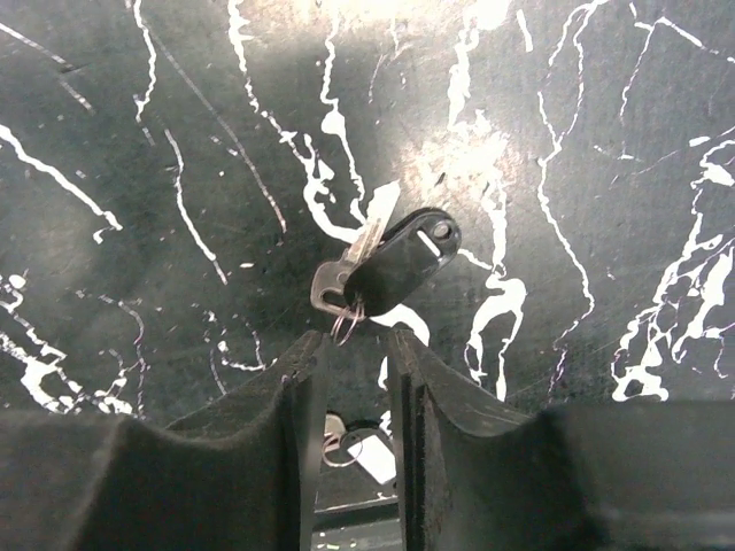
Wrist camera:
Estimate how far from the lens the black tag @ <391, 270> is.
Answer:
16.3 centimetres, roughly.
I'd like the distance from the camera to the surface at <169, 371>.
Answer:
It's 17.7 centimetres away.
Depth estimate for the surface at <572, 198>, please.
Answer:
It's roughly 15.9 centimetres from the lens.
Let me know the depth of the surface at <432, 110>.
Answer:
Around 14.2 centimetres.
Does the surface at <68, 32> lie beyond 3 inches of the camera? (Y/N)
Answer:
Y.
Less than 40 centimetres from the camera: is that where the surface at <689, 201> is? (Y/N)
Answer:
Y.
